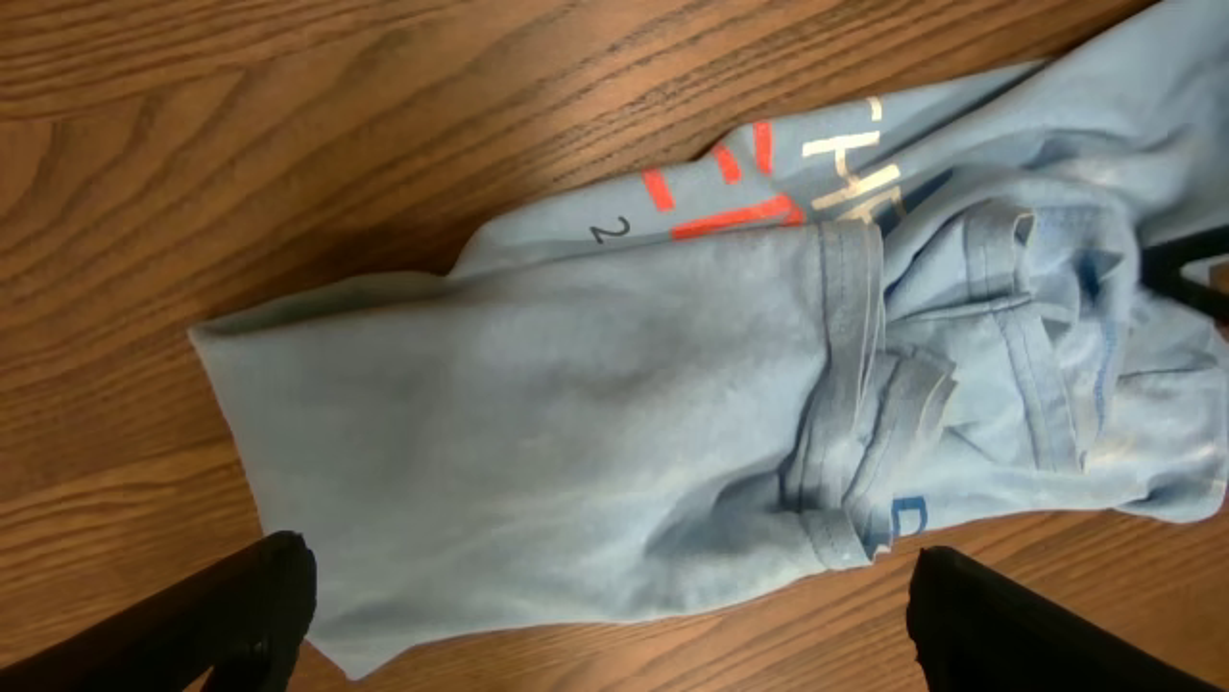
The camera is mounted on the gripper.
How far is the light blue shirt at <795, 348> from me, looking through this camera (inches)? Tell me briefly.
Looks like 9.5 inches.
